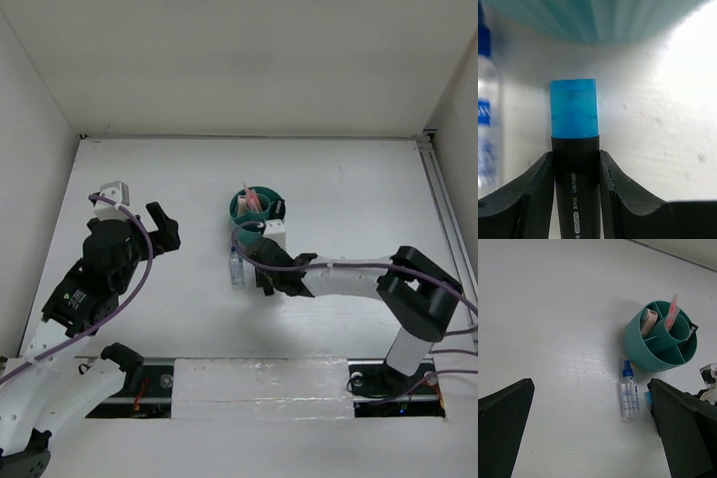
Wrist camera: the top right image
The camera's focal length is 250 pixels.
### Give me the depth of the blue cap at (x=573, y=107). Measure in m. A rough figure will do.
The blue cap at (x=573, y=107) appears at a camera distance of 0.13 m.

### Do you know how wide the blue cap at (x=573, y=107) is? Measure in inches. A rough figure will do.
From the image, the width of the blue cap at (x=573, y=107) is estimated at 1 in.

